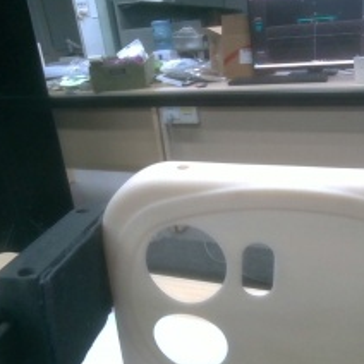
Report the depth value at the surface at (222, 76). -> Approximately 72.6 inches
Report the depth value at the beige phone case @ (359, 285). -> Approximately 2.9 inches
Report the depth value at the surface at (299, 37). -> Approximately 67.9 inches
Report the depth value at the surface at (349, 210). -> Approximately 2.7 inches
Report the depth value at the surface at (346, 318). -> Approximately 3.0 inches
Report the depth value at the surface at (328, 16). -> Approximately 64.6 inches
